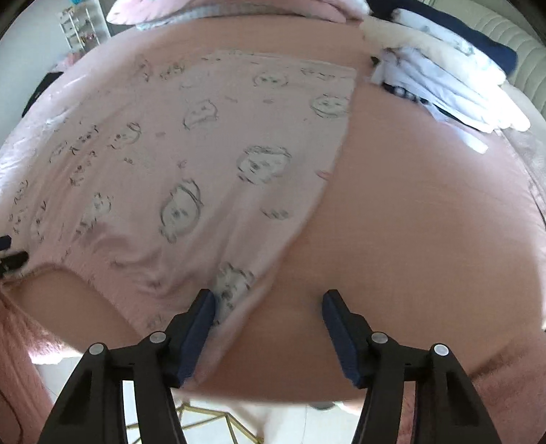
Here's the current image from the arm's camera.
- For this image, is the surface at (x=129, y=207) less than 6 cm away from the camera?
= nope
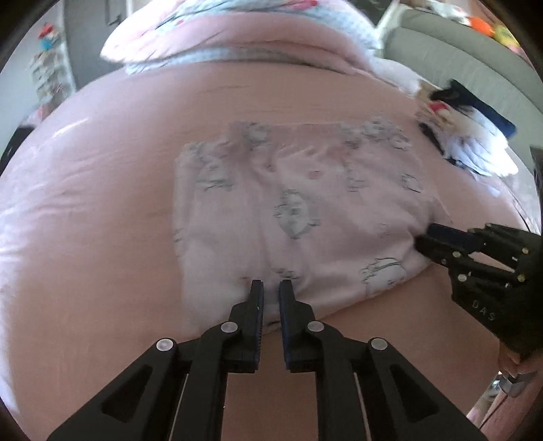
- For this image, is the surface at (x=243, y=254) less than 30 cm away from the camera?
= yep
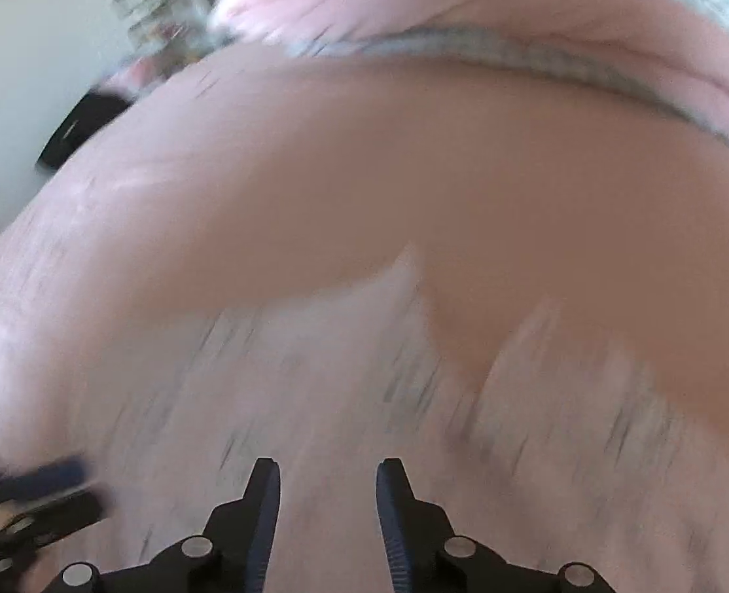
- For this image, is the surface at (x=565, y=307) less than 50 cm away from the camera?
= yep
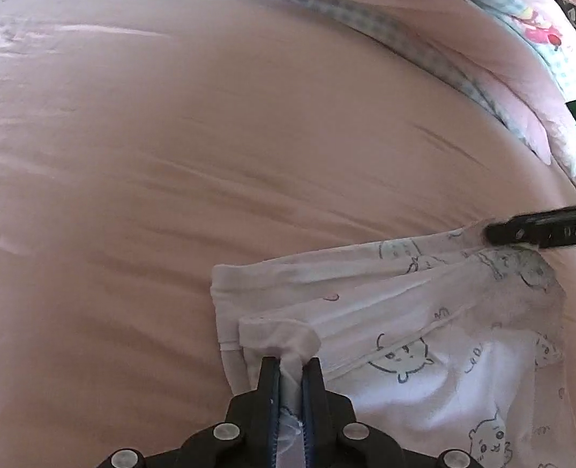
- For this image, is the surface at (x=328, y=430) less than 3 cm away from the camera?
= nope
